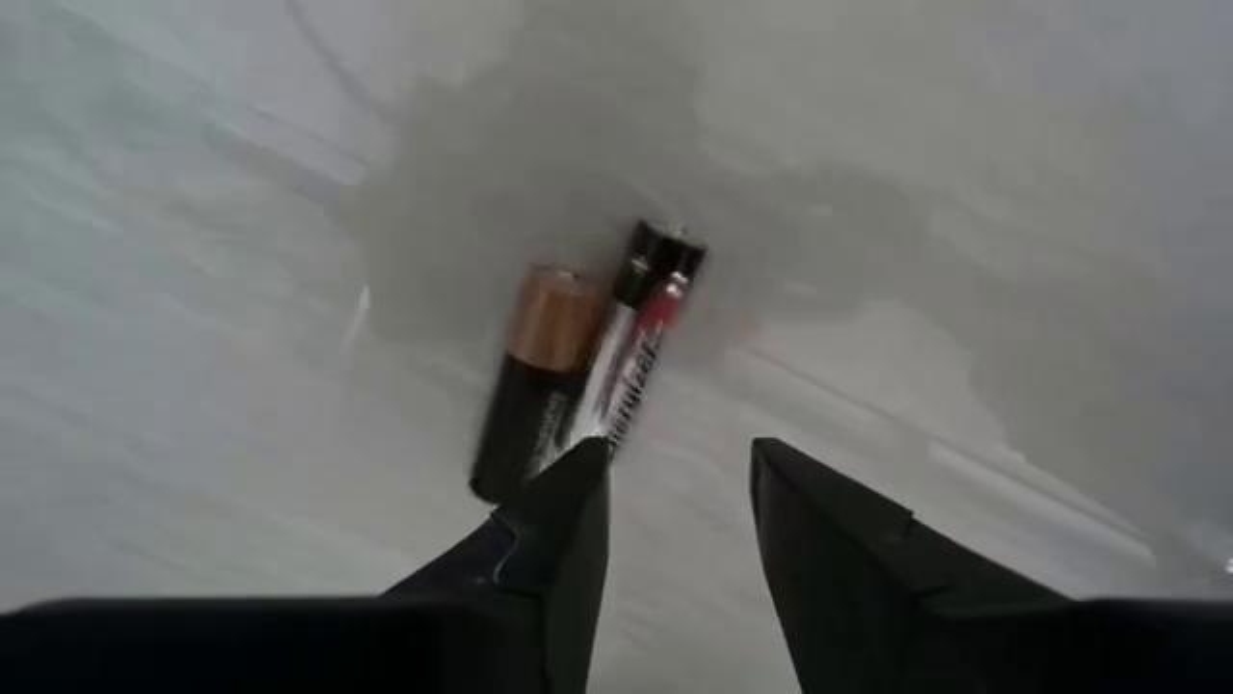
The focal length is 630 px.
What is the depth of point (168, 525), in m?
0.152
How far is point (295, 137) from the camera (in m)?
0.117
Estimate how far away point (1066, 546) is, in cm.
15.3
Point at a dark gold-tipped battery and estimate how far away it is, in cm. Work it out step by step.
Location: (559, 297)
Opposite edges: (500, 378), (573, 398)
Apparent size = sqrt((573 - 500)**2 + (398 - 378)**2) = 76 px
Real size ~ 1.5 cm
Distance from the camera = focal length * real size / apparent size = 630 * 1.5 / 76 = 12.4 cm
